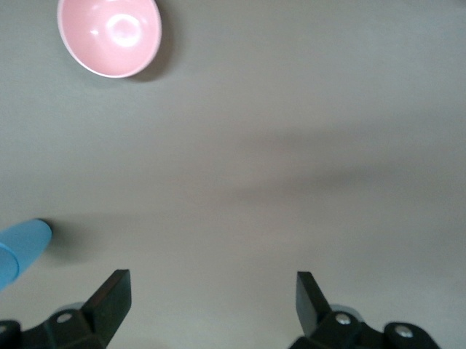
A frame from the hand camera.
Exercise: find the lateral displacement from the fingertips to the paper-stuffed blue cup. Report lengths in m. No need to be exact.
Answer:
left: 0.32
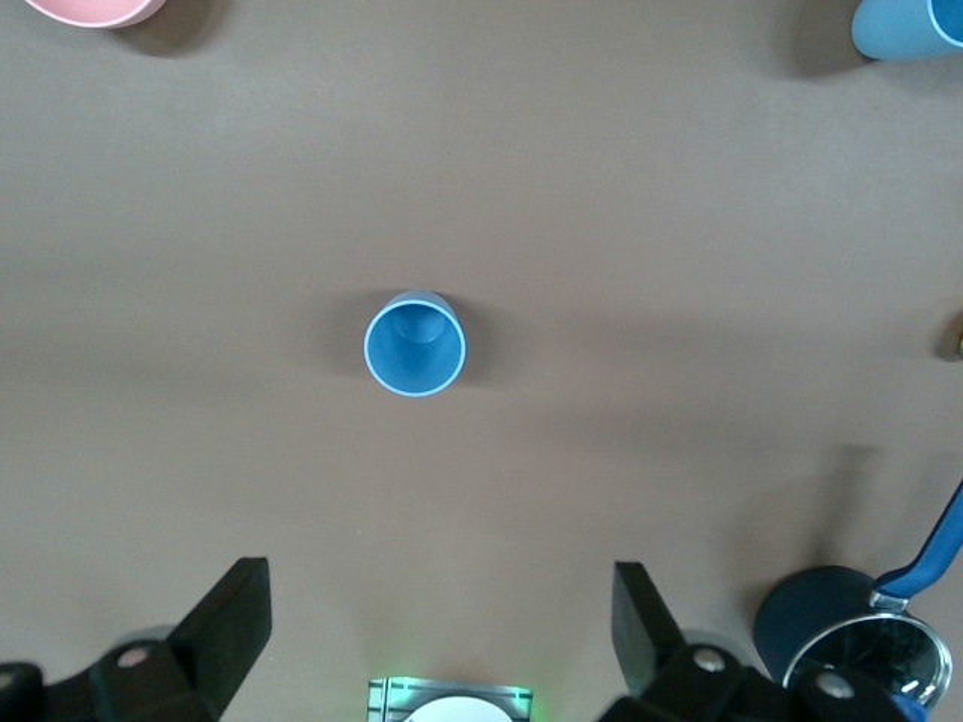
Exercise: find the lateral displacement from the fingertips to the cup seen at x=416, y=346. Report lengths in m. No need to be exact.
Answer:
left: 0.05
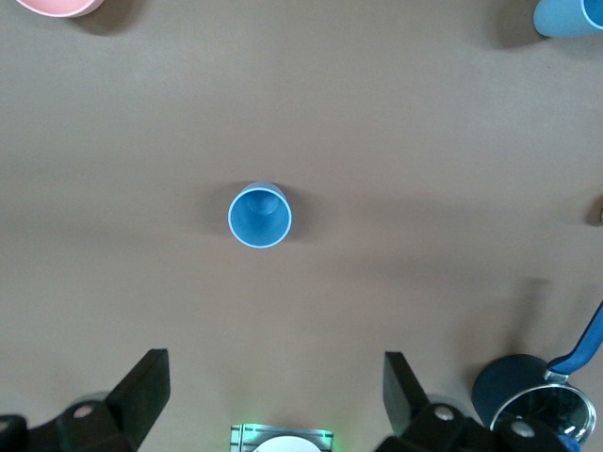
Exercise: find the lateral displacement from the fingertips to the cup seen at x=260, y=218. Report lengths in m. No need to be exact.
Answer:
left: 0.05
